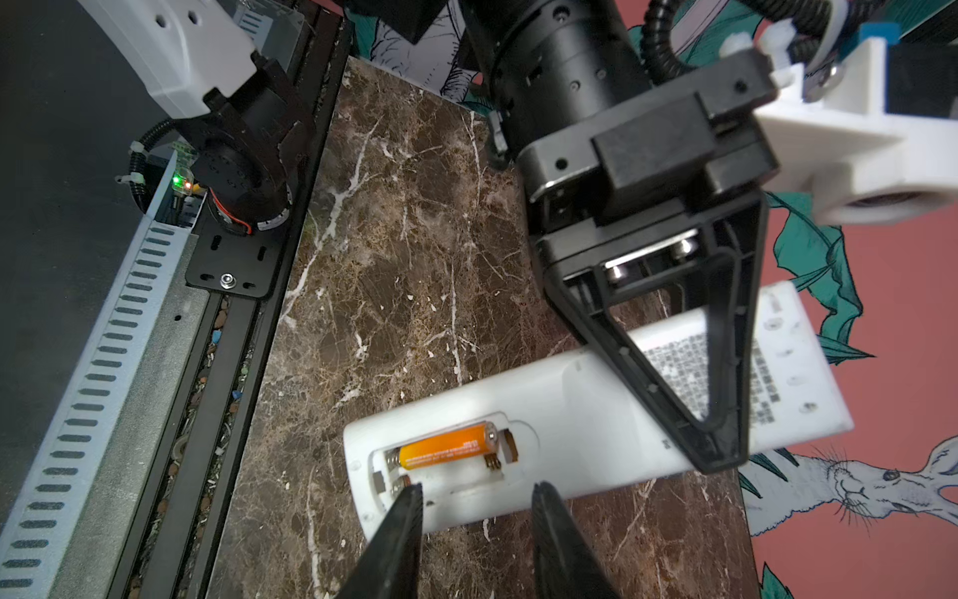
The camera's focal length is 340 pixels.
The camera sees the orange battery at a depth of 126 mm.
